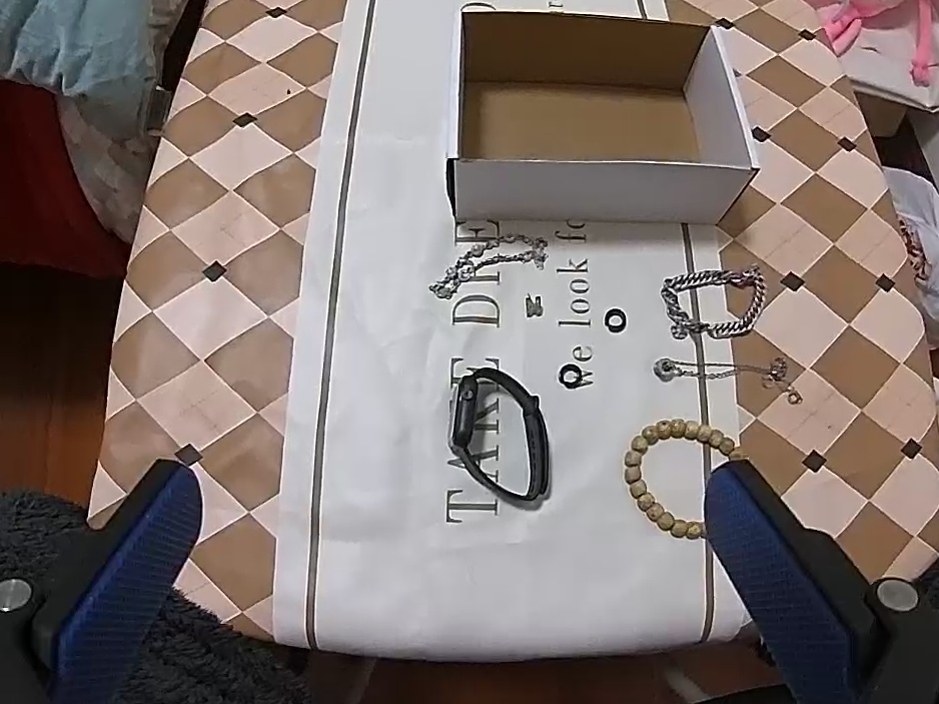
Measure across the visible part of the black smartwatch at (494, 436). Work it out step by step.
Real span ≈ 5.5 cm
Endpoints: (449, 436), (548, 436)
Apparent span = 548 − 449 = 99 px
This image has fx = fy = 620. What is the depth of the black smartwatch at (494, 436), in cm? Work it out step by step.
Distance = focal length × real span ÷ apparent span = 620 × 5.5 ÷ 99 = 34.4 cm
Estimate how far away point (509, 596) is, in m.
0.30
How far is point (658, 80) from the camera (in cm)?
41.6
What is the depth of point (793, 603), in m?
0.07
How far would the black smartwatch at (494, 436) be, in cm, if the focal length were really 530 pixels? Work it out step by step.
Distance = focal length × real span ÷ apparent span = 530 × 5.5 ÷ 99 = 29.4 cm
